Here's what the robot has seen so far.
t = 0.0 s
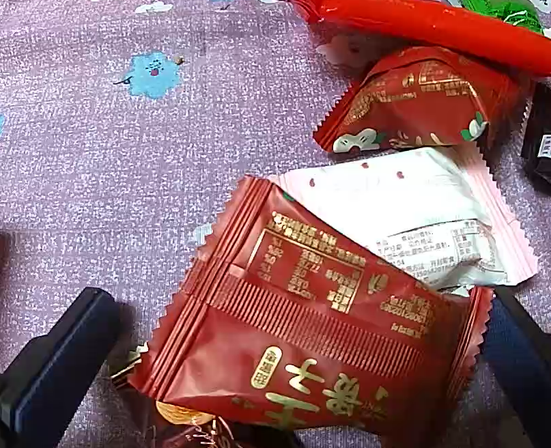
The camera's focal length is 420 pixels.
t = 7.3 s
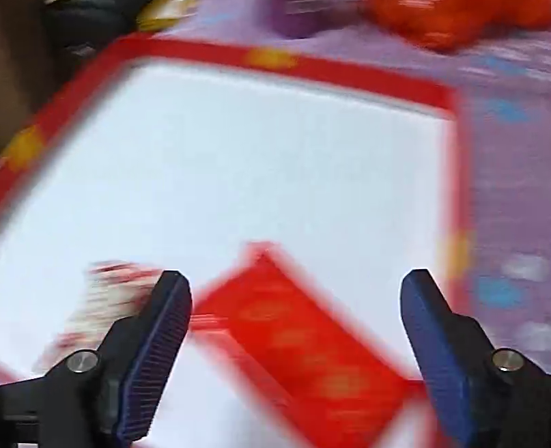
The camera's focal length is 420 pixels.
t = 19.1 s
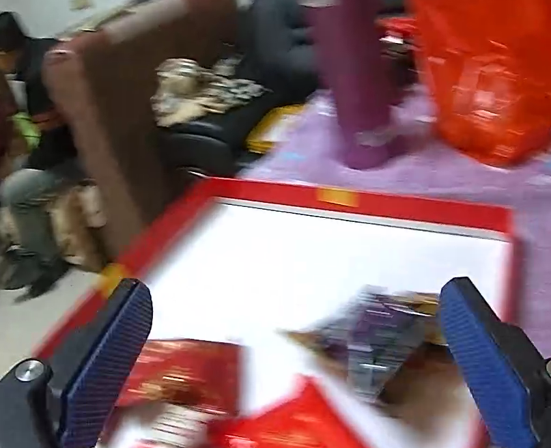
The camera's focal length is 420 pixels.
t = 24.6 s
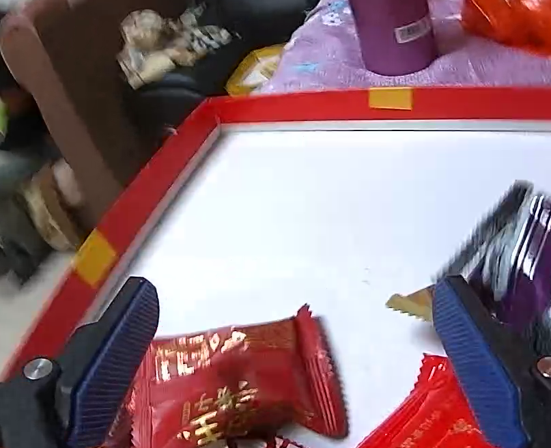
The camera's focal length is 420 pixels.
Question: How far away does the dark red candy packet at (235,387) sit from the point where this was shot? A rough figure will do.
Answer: Roughly 133mm from the viewpoint.

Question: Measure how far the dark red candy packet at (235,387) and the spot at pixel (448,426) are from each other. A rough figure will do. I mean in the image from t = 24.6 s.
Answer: About 70mm.

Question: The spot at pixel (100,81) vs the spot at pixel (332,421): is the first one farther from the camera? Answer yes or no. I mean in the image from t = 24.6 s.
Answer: yes

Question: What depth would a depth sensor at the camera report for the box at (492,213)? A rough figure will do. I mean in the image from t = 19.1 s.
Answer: It's about 264mm away.

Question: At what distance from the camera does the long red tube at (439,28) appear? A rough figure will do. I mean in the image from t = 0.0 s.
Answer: I'd say 120mm.

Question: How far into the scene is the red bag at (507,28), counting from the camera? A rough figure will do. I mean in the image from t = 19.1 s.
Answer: That's 301mm.

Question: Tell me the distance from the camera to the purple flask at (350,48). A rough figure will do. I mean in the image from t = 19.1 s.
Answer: Its depth is about 332mm.

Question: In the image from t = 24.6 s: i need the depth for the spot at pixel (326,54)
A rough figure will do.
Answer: Its depth is about 348mm.

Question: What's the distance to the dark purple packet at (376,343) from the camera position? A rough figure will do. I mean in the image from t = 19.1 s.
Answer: It's 183mm away.

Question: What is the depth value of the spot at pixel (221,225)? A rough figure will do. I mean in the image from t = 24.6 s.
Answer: Depth: 229mm.

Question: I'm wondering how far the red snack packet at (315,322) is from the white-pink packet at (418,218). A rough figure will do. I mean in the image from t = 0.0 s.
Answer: That's roughly 40mm.

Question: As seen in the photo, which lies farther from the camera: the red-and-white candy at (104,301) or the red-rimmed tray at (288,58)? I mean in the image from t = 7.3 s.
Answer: The red-rimmed tray lies farther out.

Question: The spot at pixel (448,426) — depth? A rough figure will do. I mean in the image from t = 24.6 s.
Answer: I'd say 111mm.

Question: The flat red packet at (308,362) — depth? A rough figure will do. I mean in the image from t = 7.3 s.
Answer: Somewhere near 171mm.

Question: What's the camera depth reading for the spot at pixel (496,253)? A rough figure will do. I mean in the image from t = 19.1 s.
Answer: I'd say 260mm.

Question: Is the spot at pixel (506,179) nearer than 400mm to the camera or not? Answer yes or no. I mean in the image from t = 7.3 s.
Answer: yes

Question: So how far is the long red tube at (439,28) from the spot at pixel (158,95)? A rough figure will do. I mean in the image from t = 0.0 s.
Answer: I get 110mm.

